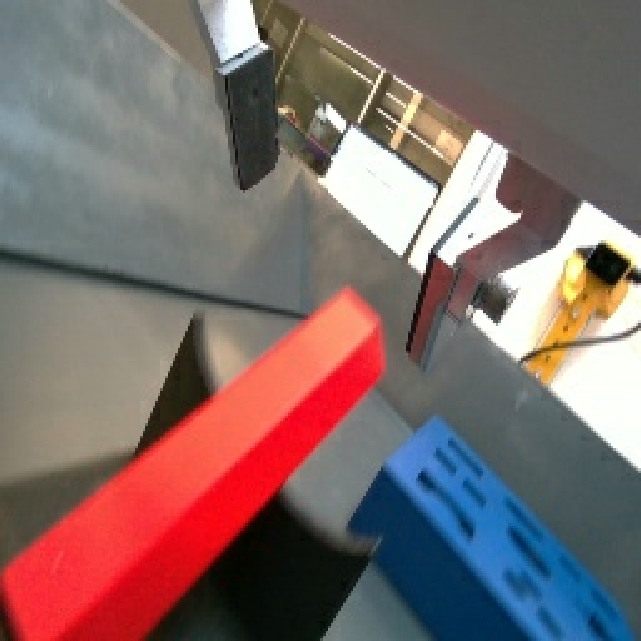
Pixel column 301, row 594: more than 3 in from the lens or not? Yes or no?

Yes.

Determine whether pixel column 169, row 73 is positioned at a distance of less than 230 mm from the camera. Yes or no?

No.

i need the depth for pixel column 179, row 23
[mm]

I'd estimate 611 mm.

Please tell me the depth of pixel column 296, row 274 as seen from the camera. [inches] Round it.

The depth is 24 in.

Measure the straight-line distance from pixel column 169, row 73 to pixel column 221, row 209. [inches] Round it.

It comes to 5 in.

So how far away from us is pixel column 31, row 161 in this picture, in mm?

It's roughly 283 mm from the lens.

